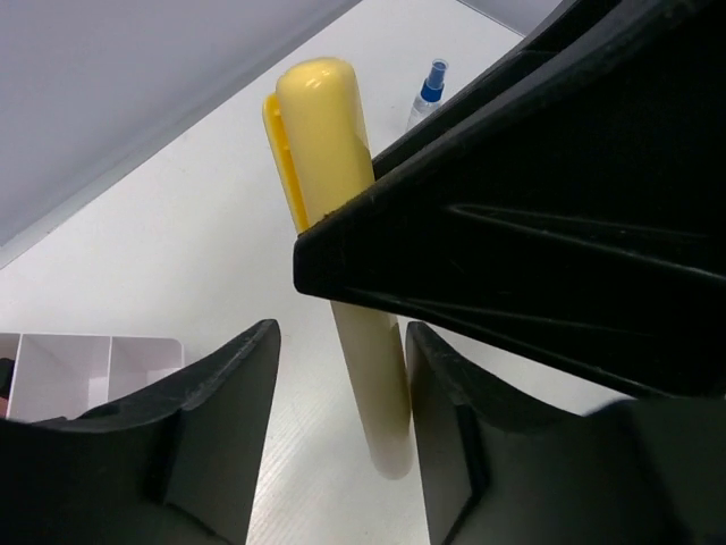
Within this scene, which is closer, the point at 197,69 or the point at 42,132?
the point at 42,132

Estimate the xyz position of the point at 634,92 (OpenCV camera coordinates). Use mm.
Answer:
(39, -26, 61)

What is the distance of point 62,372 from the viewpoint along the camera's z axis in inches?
13.68

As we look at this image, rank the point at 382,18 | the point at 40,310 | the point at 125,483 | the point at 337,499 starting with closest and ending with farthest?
the point at 125,483, the point at 337,499, the point at 40,310, the point at 382,18

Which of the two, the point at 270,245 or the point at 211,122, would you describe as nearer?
the point at 270,245

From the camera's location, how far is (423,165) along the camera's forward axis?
7.7 centimetres

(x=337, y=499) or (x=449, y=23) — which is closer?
(x=337, y=499)

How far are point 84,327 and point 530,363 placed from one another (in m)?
0.443

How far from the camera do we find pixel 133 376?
0.369m

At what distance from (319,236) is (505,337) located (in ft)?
0.133

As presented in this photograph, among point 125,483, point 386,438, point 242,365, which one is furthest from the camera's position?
point 386,438

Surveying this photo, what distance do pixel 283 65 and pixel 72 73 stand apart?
274mm

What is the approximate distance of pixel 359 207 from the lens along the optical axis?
84 mm

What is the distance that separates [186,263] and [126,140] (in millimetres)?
181

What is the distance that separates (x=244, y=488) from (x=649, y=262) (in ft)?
0.319

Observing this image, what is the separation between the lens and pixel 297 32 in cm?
63.9

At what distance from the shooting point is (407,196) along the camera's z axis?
0.261 ft

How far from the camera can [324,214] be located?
96 mm

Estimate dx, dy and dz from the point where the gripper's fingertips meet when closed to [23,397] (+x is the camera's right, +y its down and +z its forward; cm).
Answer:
(-22.0, 6.3, 14.6)

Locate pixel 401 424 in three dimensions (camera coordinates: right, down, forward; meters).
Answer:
(0.012, 0.040, 0.123)

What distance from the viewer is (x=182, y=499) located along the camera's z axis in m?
0.069

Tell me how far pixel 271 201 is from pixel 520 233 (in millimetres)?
455

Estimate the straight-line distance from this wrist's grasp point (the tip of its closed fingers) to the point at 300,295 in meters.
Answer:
0.316

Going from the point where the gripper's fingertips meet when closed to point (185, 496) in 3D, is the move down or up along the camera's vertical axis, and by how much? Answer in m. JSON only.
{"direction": "down", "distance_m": 0.018}

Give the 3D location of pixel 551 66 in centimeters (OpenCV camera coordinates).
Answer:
(3.0, -3.3, 6.7)

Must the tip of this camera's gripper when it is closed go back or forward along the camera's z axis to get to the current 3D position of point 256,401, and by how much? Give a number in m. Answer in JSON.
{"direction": "back", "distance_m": 0.032}

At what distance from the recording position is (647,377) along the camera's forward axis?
0.074m
